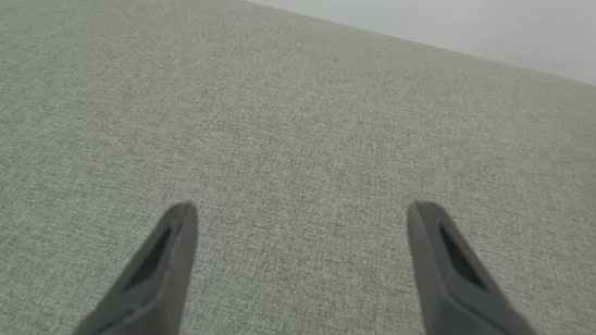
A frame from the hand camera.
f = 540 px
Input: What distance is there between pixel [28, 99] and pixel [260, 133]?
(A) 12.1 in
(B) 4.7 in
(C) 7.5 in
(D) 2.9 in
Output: (B)
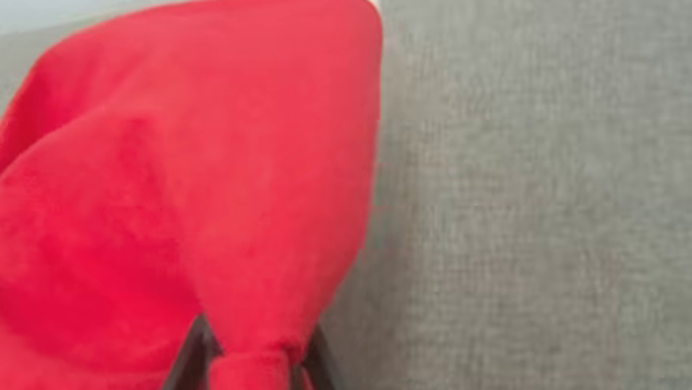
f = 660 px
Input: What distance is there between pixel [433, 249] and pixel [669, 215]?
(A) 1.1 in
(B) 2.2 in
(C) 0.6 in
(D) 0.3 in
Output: (B)
